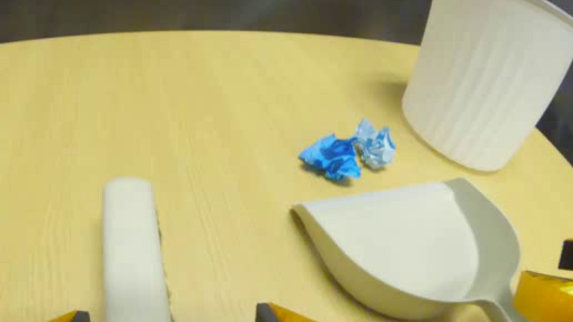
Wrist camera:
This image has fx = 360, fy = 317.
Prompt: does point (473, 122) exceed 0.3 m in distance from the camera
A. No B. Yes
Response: B. Yes

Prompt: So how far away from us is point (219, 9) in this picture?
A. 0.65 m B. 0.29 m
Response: A. 0.65 m

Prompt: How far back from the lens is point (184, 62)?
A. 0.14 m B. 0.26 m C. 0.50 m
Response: C. 0.50 m

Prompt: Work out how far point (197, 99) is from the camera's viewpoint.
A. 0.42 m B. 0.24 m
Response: A. 0.42 m

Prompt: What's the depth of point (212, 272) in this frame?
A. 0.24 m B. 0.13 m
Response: A. 0.24 m

